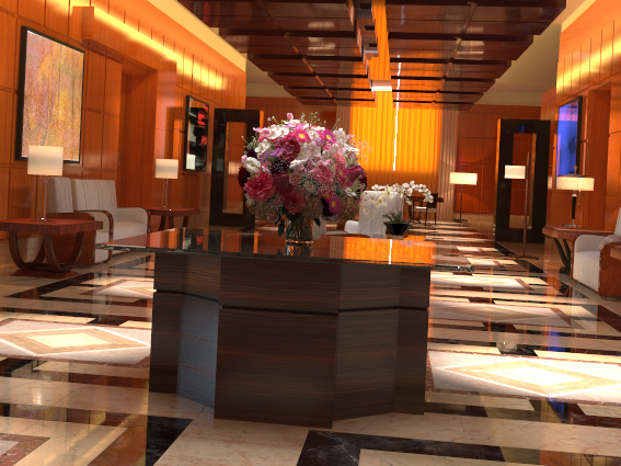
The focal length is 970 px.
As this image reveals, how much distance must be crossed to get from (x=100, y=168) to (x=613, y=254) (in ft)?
23.8

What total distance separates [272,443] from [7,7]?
288 inches

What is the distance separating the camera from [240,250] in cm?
419

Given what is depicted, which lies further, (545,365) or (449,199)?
(449,199)

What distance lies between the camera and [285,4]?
12.3m

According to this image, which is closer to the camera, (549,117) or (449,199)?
(549,117)

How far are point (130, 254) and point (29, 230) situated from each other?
11.3ft

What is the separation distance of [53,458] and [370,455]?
4.00 ft

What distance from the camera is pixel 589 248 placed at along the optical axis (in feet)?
38.2

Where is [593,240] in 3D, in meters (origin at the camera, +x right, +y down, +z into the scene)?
(3.29, 0.08, 11.63)

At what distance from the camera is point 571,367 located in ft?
19.9

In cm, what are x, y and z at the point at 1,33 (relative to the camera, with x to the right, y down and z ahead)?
(-318, -205, 972)

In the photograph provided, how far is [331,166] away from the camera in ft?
15.5

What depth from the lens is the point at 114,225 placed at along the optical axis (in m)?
11.9

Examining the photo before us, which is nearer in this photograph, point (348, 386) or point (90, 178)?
point (348, 386)

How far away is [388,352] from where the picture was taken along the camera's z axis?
4562 millimetres

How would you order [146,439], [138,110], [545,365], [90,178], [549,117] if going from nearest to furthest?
[146,439] < [545,365] < [90,178] < [138,110] < [549,117]

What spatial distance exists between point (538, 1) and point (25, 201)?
21.4 feet

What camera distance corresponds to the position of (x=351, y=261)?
405cm

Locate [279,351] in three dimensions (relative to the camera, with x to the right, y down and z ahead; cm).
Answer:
(-14, 51, 424)

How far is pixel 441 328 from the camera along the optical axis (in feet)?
24.3

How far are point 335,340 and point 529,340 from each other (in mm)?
3208

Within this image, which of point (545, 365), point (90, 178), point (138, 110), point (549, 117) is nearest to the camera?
point (545, 365)
